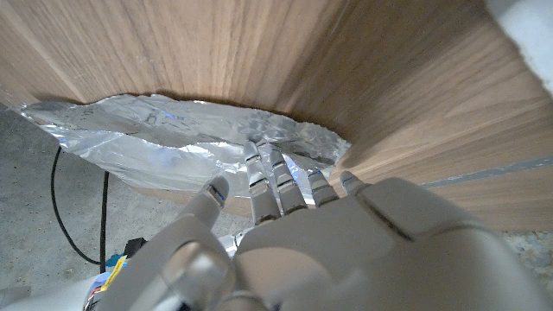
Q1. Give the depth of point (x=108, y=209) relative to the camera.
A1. About 64.6 centimetres.

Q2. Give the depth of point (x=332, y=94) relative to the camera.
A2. About 12.6 centimetres.

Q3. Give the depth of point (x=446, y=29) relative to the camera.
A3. About 8.4 centimetres.

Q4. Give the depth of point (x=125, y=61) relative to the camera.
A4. About 12.6 centimetres.

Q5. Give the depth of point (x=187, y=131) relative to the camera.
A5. About 16.3 centimetres.

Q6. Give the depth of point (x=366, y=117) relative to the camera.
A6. About 14.2 centimetres.

